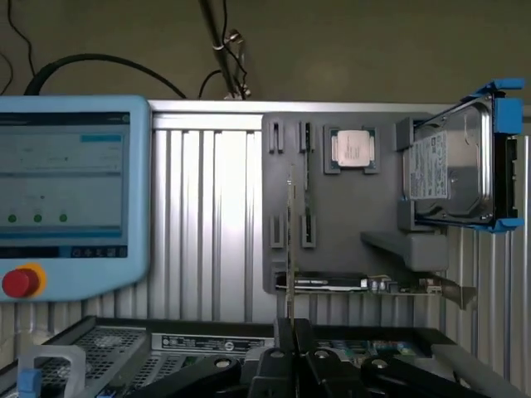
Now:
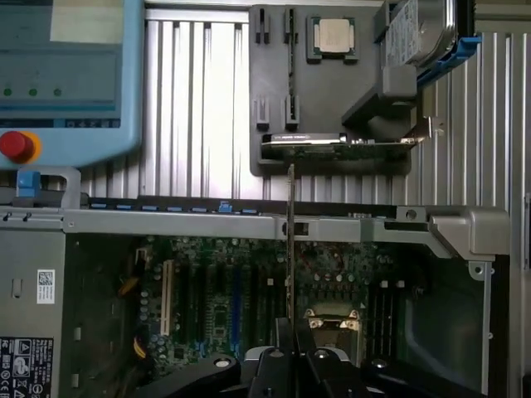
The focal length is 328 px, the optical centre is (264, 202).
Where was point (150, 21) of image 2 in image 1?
[158, 130]
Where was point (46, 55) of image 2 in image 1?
[51, 179]
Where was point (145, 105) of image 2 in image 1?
[153, 220]
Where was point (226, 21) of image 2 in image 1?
[237, 128]
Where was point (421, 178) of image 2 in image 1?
hidden
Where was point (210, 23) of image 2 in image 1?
[220, 130]
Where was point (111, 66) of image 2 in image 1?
[117, 190]
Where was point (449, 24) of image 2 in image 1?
[485, 192]
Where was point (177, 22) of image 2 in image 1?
[186, 131]
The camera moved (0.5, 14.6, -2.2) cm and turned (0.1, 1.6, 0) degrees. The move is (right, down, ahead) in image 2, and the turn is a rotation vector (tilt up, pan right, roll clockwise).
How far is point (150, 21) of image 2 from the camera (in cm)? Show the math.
Match in image 1: (158, 130)
Lens distortion: small
Without the rotation = (158, 130) rotated by (-0.1, -1.6, 0) degrees = (148, 130)
Parallax in y = 130 − 21 = 109 px
Pixels from centre = 130 − 202 = -72 px
Depth = (focal length × move down − pixels from centre × move ahead) ÷ parallax = (328 × 14.6 − (-72) × (-2.2)) ÷ 109 = (4788.8 − 158.4) ÷ 109 = 4630.4 ÷ 109 = 42.5 cm
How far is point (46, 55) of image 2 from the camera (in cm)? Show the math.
Match in image 1: (51, 179)
Lens distortion: small
Without the rotation = (51, 179) rotated by (-0.1, -1.6, 0) degrees = (38, 179)
Parallax in y = 179 − 55 = 124 px
Pixels from centre = 179 − 202 = -23 px
Depth = (focal length × move down − pixels from centre × move ahead) ÷ parallax = (328 × 14.6 − (-23) × (-2.2)) ÷ 124 = (4788.8 − 50.6) ÷ 124 = 4738.2 ÷ 124 = 38.2 cm
